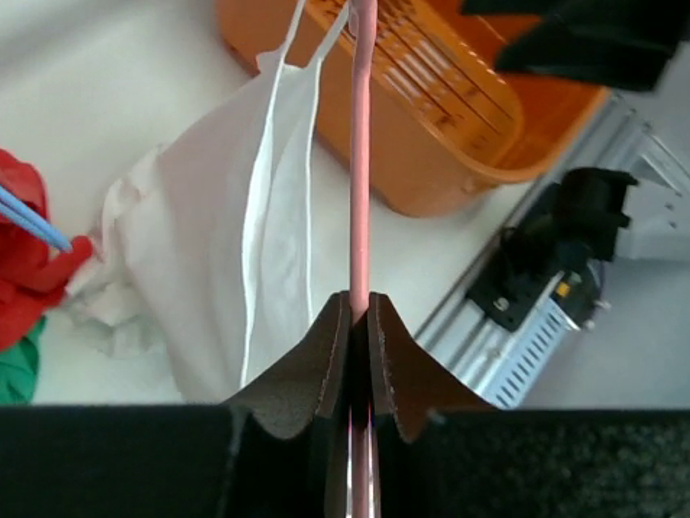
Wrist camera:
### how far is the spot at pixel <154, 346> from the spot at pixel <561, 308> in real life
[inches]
17.4

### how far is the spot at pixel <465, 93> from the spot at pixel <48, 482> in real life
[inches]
27.1

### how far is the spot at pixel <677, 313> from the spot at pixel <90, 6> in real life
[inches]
30.1

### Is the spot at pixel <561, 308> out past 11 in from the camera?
yes

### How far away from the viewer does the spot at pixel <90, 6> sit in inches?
22.3

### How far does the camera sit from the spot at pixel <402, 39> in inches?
26.0

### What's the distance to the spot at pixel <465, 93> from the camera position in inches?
26.3

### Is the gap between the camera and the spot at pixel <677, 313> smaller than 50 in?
yes

